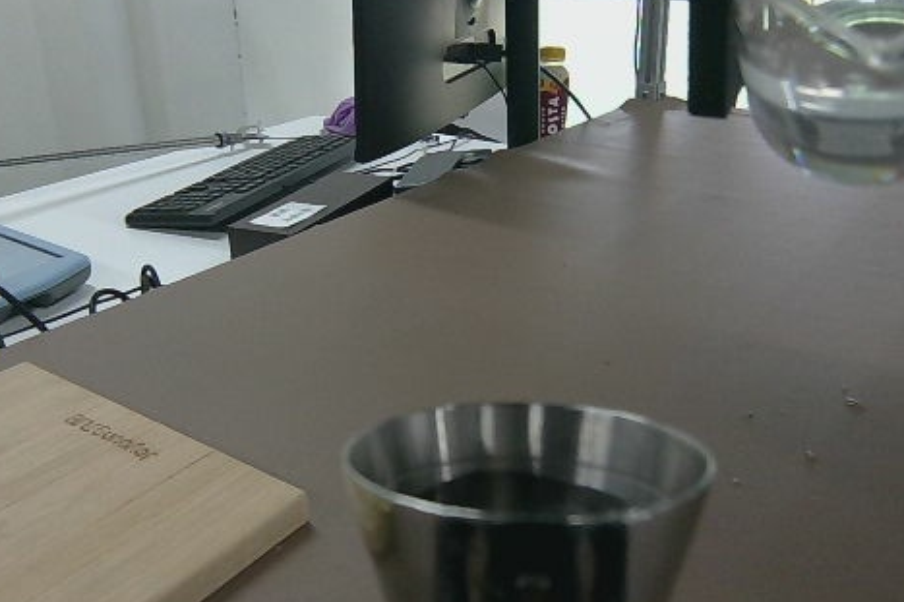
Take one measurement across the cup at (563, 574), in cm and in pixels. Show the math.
Physical span: about 3.5 cm
Opposite edges: (378, 574), (678, 574)
Apparent span = 678 - 378 = 300 px
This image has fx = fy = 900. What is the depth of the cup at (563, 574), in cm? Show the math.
Distance from the camera = focal length * physical span / apparent span = 900 * 3.5 / 300 = 10.5 cm
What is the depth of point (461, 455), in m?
0.128
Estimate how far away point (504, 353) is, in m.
0.589
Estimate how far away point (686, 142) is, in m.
1.100
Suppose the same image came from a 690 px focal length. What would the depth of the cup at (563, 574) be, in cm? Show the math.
Distance from the camera = focal length * physical span / apparent span = 690 * 3.5 / 300 = 8.1 cm
